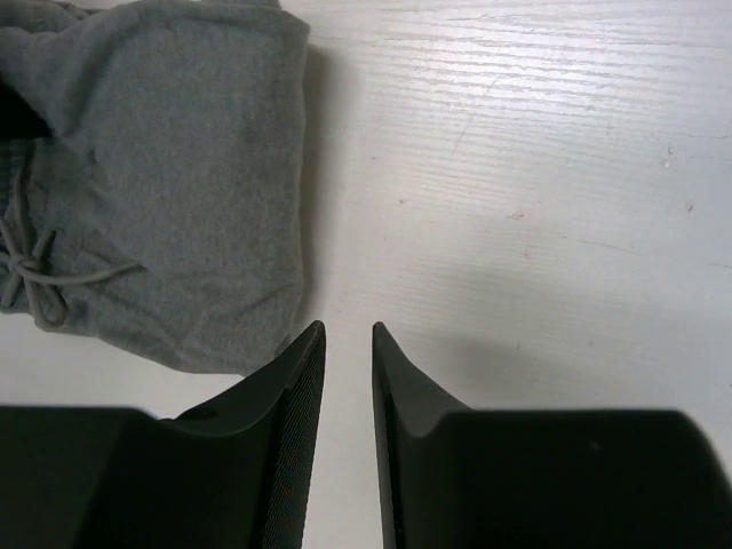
Checking the shorts at x=173, y=172 against the spot at x=55, y=350, the one with less depth is the shorts at x=173, y=172.
The distance from the camera to the spot at x=120, y=391 exceeds that to the spot at x=607, y=146 by 5.7 in.
Measured point to point, the shorts at x=173, y=172 and the spot at x=120, y=391 are 8.3 in apart.
distance from the spot at x=356, y=230 to the spot at x=55, y=350 is roughly 11.6 in
The image puts the spot at x=356, y=410 at a depth of 11.4 in.
The depth of the spot at x=428, y=313 is 10.2 in.
